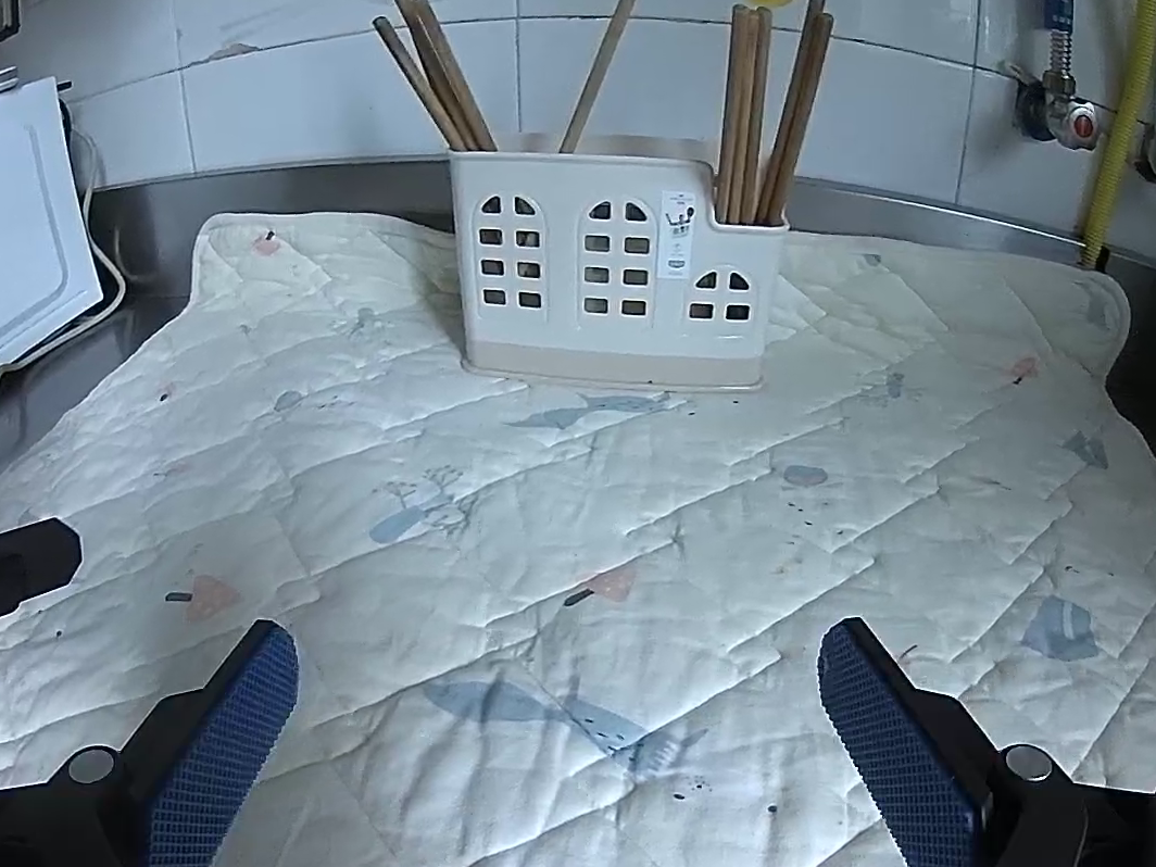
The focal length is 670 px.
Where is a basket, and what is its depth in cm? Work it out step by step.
Position in the image: (600, 268)
Opposite edges: (459, 259), (778, 266)
Size in pixels = sqrt((778 - 459)**2 + (266 - 259)**2) = 319 px
Real size ~ 18.5 cm
Depth = focal length * real size / size in pixels = 670 * 18.5 / 319 = 38.9 cm
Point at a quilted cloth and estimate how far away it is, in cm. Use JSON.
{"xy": [557, 842], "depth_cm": 18.3}
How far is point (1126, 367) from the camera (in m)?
0.390
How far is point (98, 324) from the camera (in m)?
0.555
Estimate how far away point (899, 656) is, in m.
0.232
